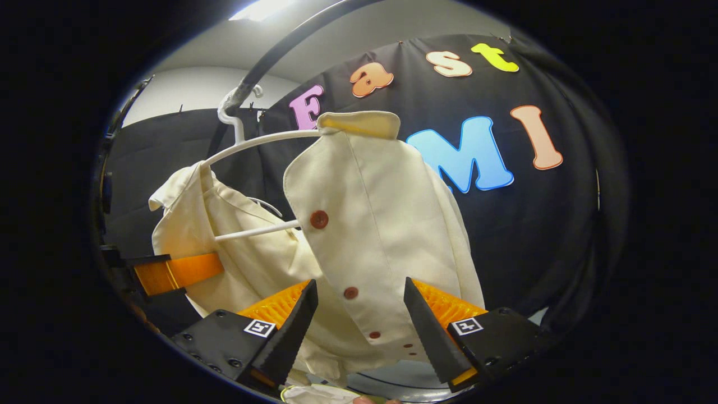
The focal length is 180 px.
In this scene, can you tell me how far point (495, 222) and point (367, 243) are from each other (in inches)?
25.37

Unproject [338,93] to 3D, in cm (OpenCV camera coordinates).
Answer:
(-11.7, -67.6, 76.5)

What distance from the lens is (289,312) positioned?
0.087 metres

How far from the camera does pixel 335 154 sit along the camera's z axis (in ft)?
0.456

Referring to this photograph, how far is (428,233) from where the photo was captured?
14.4cm

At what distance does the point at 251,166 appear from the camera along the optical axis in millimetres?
1035

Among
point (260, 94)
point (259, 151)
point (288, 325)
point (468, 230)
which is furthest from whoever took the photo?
point (259, 151)

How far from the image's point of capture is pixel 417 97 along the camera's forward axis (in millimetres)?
597

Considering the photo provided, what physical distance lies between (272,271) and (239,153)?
1.289 metres

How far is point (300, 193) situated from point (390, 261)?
0.101m

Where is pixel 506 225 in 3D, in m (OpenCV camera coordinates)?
(0.567, 0.083, 0.522)

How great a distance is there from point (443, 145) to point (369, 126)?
22.39 inches

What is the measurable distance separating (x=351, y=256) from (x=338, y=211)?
0.046 m

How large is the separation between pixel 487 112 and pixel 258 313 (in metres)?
0.836

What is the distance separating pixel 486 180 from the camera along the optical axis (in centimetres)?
53.4

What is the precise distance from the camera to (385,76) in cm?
64.0

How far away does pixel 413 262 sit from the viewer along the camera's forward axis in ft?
0.486

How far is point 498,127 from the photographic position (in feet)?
1.519

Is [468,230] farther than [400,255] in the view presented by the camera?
Yes

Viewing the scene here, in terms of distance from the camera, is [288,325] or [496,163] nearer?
[288,325]

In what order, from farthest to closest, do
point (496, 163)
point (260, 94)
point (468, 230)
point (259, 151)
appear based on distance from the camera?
point (259, 151), point (468, 230), point (496, 163), point (260, 94)

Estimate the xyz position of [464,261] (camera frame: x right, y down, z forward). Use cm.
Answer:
(10.3, 6.2, 14.9)

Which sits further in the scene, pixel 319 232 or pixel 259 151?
pixel 259 151
